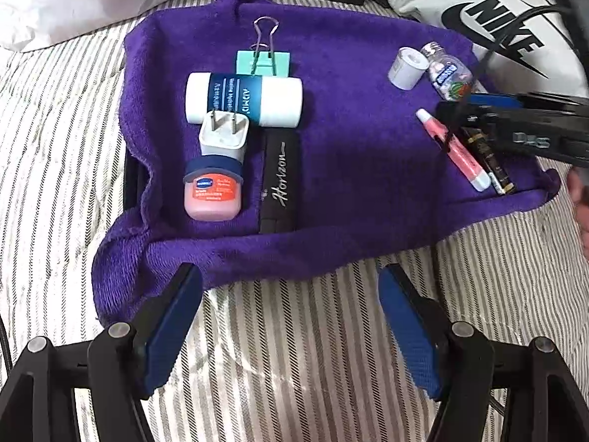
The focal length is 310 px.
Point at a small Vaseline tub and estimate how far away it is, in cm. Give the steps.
Position in the image: (213, 181)
Opposite edges: (213, 155), (213, 221)
Size in pixels = 221 - 155 = 66 px
Real size ≈ 3.9 cm
Depth = focal length × real size / size in pixels = 310 × 3.9 / 66 = 18.3 cm
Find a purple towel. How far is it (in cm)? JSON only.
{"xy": [376, 194], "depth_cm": 20.9}
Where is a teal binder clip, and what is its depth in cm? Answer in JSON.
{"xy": [254, 61], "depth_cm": 22.2}
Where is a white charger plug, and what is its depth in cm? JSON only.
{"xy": [224, 131], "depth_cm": 17.8}
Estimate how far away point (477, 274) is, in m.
0.20
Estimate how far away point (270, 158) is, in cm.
19.4
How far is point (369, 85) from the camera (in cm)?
25.6
